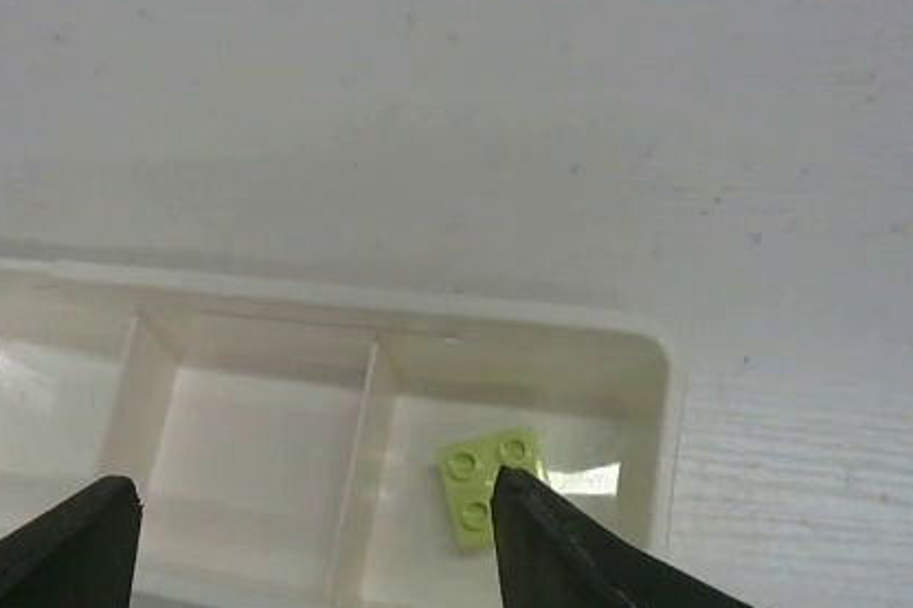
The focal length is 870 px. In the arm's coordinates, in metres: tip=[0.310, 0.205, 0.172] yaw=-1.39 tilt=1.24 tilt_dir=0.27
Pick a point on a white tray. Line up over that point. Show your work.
White tray: pixel (279, 415)
Going straight down, the gripper lands at: (446, 589)
Gap right in the picture ≈ -0.057 m
Gap up in the picture ≈ 0.063 m
Picture right, in the arm's axes = (cos(yaw), sin(yaw)) = (cos(-1.39), sin(-1.39)) = (0.180, -0.984)
Picture up, in the arm's axes = (-sin(yaw), cos(yaw)) = (0.984, 0.180)
Move = gap right · picture right + gap up · picture up = -0.057 · (0.180, -0.984) + 0.063 · (0.984, 0.180) = (0.052, 0.067) m
Target = tip + move = (0.310, 0.205) + (0.052, 0.067) = (0.362, 0.272) m
Distance to move = √(0.052² + 0.067²) = 0.085 m
Already lined up (within 0.02 m)? 0.085 ≥ 0.02, so no
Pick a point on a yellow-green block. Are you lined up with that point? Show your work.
Yellow-green block: pixel (468, 466)
Going straight down, the gripper lands at: (446, 589)
Gap right in the picture ≈ 0.012 m
Gap up in the picture ≈ 0.034 m
Picture right, in the arm's axes = (cos(yaw), sin(yaw)) = (cos(-1.39), sin(-1.39)) = (0.180, -0.984)
Picture up, in the arm's axes = (-sin(yaw), cos(yaw)) = (0.984, 0.180)
Move = gap right · picture right + gap up · picture up = 0.012 · (0.180, -0.984) + 0.034 · (0.984, 0.180) = (0.036, -0.006) m
Target = tip + move = (0.310, 0.205) + (0.036, -0.006) = (0.346, 0.199) m
Distance to move = √(0.036² + (-0.006)²) = 0.036 m
Lined up (within 0.02 m)? 0.036 ≥ 0.02, so no
